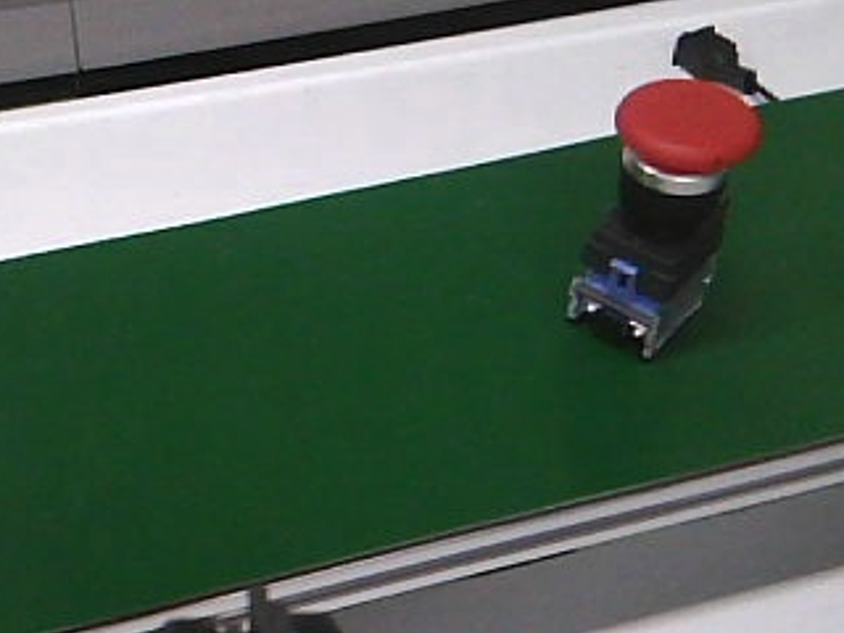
Prompt: What would you say the width of the red button is?
Response: approximately 1.5 inches

